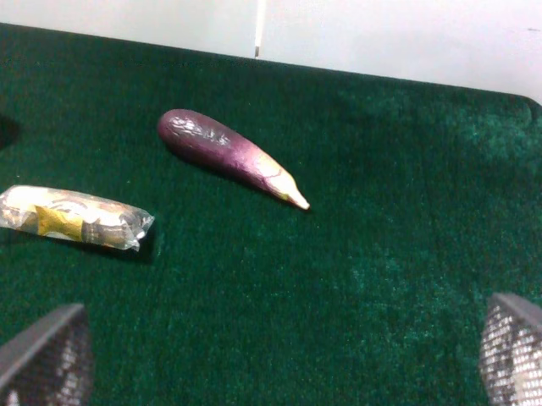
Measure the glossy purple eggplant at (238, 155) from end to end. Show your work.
True size: about 14.5 cm
Edges: (159, 122), (293, 178)
Size in the image = sqrt((293 - 159)^2 + (178 - 122)^2) = 145 px
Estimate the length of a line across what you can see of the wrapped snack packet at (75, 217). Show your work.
True size: about 4.1 cm
Edges: (71, 240), (80, 193)
Size in the image = sqrt((80 - 71)^2 + (240 - 193)^2) = 48 px
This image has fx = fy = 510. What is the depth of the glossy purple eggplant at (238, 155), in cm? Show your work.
Distance from the camera = focal length * true size / size in the image = 510 * 14.5 / 145 = 51.0 cm
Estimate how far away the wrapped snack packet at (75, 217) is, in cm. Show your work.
Distance from the camera = focal length * true size / size in the image = 510 * 4.1 / 48 = 43.6 cm
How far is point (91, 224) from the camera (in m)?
0.426
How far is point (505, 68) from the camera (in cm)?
66.7
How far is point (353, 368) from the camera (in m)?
0.401
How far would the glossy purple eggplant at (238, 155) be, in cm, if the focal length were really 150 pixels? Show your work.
Distance from the camera = focal length * true size / size in the image = 150 * 14.5 / 145 = 15.0 cm
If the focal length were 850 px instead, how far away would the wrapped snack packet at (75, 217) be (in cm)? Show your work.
Distance from the camera = focal length * true size / size in the image = 850 * 4.1 / 48 = 72.6 cm
